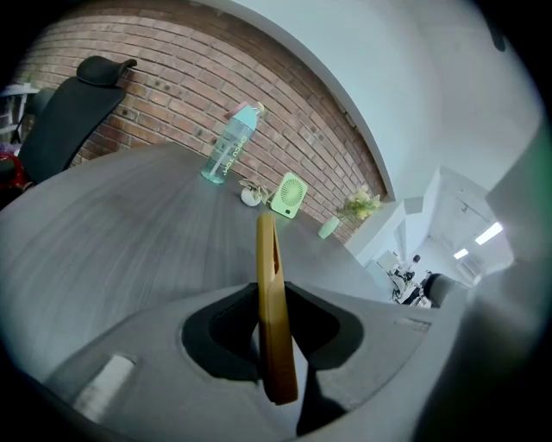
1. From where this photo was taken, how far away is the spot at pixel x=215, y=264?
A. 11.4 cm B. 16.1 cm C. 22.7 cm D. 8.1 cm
B
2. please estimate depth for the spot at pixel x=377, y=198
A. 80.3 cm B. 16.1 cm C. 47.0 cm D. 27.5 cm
C
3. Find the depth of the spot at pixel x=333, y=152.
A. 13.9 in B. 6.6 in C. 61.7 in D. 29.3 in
D
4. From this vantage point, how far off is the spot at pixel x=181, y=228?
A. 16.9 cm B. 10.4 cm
A
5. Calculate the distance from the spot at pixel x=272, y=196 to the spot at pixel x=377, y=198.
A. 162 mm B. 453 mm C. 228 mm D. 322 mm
B
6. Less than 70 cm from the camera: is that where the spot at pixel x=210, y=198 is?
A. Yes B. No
A
